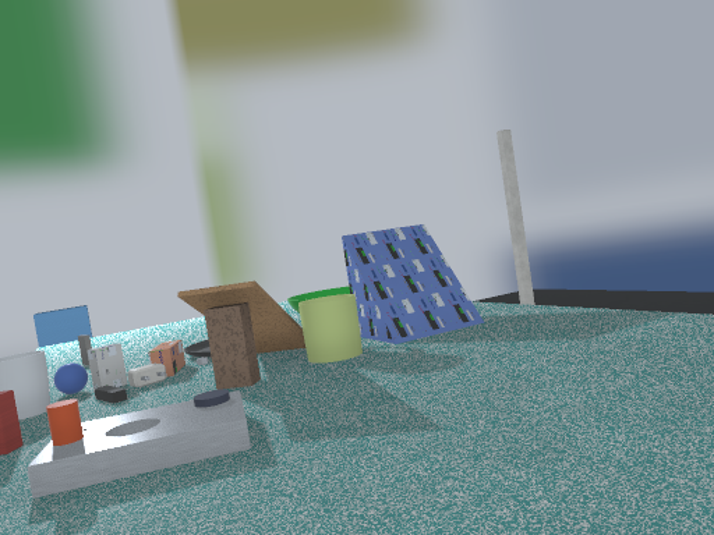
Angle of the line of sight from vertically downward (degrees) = 87
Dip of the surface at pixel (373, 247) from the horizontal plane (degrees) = 52
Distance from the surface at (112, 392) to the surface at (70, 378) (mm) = 122
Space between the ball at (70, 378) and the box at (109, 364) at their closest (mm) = 12
